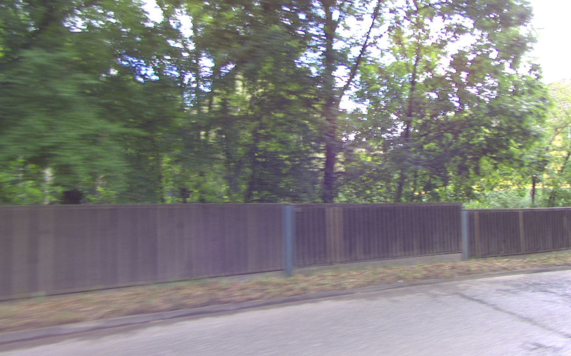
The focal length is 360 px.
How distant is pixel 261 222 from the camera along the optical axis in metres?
5.52

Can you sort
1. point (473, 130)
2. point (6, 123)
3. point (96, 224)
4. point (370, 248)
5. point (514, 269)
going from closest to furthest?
point (96, 224), point (6, 123), point (370, 248), point (514, 269), point (473, 130)

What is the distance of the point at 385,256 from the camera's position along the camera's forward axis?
6.49 meters

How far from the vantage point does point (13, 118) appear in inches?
198

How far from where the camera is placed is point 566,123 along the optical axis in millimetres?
12510

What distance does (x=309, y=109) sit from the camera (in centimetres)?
732

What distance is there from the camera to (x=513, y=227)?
26.0 ft

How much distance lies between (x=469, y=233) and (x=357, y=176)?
8.51 feet

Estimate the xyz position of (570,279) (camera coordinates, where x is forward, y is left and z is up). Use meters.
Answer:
(6.48, -5.26, -1.81)

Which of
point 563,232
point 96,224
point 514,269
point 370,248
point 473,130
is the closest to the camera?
point 96,224

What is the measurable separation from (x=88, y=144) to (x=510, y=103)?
832 cm

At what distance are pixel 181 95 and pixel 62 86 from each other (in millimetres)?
1741

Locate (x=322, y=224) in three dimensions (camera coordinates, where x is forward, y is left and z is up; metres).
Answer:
(5.99, -0.61, -0.75)

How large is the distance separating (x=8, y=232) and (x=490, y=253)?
324 inches

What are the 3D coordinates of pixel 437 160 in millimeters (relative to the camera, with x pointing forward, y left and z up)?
(10352, -4358, 481)

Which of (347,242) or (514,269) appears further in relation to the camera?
(514,269)

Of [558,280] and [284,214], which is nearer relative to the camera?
[284,214]

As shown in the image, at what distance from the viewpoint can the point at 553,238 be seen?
27.8 feet

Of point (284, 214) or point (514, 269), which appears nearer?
point (284, 214)

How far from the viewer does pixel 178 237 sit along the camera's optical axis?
16.2 ft

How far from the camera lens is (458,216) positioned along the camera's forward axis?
288 inches

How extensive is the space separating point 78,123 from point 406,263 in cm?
566

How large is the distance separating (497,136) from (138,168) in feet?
30.3
